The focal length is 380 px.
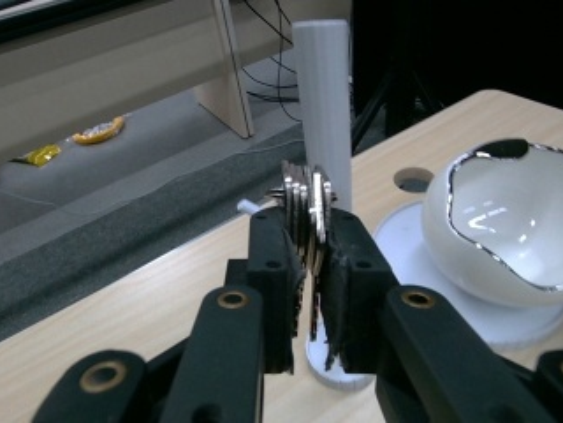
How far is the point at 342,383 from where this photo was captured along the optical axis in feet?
0.952

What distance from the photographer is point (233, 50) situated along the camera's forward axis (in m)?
1.442

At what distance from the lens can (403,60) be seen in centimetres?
132.3

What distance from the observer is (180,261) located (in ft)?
1.355

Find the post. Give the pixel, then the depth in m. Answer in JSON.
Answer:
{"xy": [324, 113], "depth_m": 0.186}

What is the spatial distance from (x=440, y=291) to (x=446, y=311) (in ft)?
0.925

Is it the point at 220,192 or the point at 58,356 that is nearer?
the point at 58,356

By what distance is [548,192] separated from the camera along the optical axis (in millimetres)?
319

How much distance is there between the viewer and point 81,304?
0.391 meters

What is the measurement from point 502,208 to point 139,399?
357mm

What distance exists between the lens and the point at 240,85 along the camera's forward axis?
62.77 inches

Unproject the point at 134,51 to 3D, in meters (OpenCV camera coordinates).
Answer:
(-0.502, -0.544, 1.283)

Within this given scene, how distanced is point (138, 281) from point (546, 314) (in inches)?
14.76

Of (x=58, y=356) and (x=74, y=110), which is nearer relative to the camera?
(x=58, y=356)

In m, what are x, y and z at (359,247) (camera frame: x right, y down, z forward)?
(0.018, 0.008, 0.089)

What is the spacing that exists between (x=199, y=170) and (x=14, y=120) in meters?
0.682

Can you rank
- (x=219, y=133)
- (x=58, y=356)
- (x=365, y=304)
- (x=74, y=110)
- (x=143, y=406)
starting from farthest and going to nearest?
(x=219, y=133) > (x=74, y=110) > (x=58, y=356) > (x=365, y=304) > (x=143, y=406)

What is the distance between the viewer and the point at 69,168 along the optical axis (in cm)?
180.9
